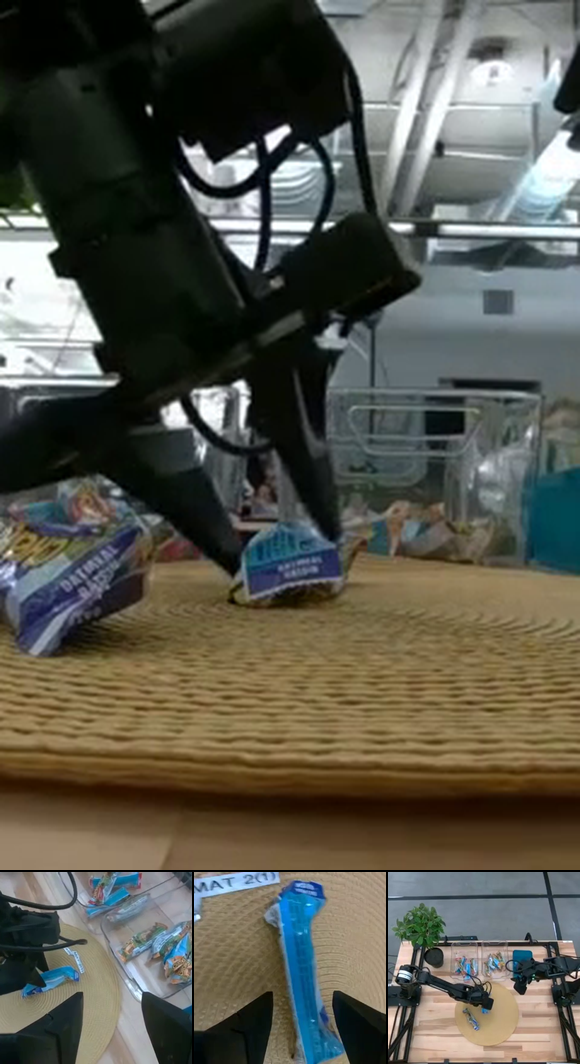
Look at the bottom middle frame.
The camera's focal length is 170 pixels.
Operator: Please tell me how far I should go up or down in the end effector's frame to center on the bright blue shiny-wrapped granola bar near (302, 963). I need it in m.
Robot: up by 0.026 metres
